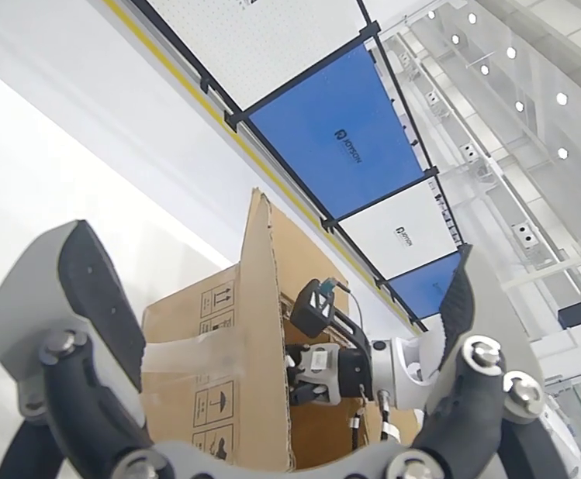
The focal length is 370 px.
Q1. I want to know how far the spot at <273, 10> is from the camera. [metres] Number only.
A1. 2.13

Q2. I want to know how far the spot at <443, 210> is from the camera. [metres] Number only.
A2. 3.63

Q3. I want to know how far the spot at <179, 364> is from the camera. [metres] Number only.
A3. 0.35

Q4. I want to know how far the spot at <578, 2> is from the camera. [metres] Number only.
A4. 4.83

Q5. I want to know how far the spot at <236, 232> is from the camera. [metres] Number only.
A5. 2.14

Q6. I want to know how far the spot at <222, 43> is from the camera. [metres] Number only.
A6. 2.25

